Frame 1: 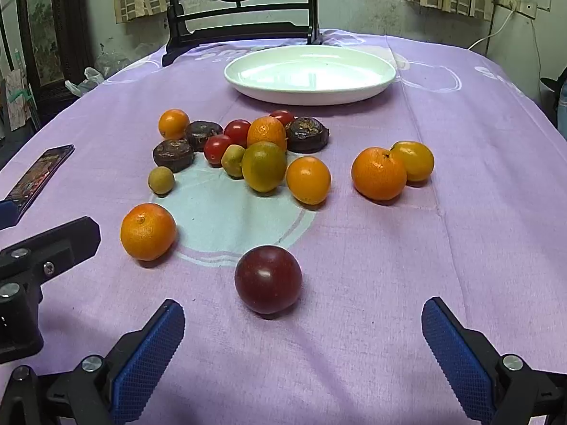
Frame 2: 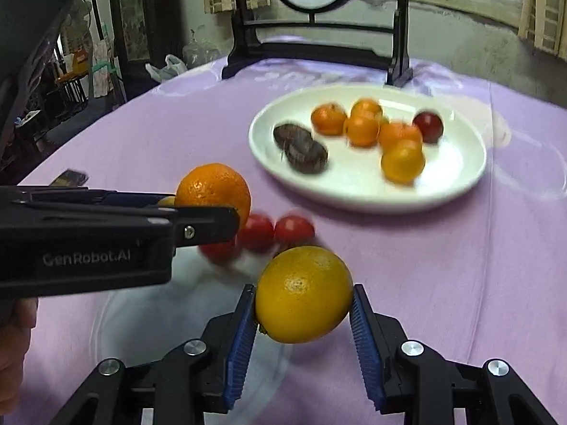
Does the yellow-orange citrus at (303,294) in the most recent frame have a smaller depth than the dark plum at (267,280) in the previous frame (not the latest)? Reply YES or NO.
YES
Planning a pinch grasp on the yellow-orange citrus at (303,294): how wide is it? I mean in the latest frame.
approximately 0.037 m
